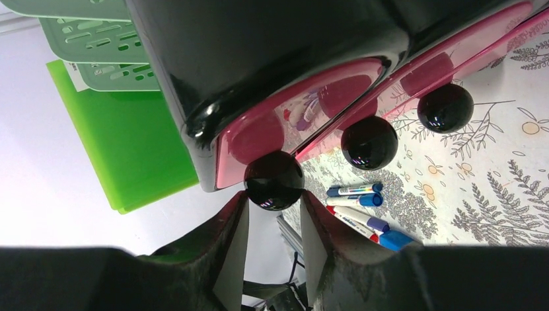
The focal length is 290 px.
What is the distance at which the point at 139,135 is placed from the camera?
44.9 centimetres

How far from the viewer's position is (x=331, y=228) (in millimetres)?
89

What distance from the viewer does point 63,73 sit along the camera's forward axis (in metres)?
0.415

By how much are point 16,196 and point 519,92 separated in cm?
93.7

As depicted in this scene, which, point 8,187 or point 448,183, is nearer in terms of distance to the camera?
point 448,183

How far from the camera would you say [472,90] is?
0.188 meters

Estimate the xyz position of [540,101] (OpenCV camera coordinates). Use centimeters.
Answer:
(14.8, -3.0, 15.6)

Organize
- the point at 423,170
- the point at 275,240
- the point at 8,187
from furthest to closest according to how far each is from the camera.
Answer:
the point at 275,240
the point at 8,187
the point at 423,170

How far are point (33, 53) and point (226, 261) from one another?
0.820 m

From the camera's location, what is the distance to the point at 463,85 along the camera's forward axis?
0.634 ft

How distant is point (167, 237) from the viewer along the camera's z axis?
2.789ft

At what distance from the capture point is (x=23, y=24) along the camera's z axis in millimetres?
621

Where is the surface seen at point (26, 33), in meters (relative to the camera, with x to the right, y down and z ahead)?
(-0.546, -0.268, 0.630)

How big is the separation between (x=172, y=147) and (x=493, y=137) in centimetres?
41.4

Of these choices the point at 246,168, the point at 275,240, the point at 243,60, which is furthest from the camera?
the point at 275,240

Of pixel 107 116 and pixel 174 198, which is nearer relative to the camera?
pixel 107 116

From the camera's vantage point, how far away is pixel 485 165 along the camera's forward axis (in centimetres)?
20.0

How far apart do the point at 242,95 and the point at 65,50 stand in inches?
13.45

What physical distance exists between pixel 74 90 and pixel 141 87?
107 millimetres

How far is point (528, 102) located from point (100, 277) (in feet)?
0.705

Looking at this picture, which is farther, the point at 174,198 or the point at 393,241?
the point at 174,198

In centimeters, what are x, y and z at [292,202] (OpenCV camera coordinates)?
(0.9, 2.2, 13.6)

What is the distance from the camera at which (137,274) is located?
0.109 ft
